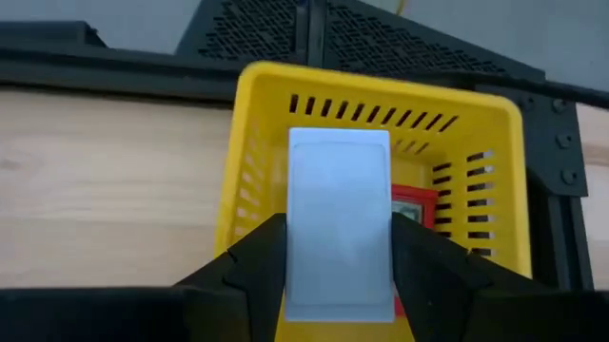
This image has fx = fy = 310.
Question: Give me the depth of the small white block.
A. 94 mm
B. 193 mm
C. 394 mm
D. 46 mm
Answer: A.

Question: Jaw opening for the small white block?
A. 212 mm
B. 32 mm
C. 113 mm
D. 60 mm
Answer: B.

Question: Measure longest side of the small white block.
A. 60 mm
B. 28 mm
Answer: A.

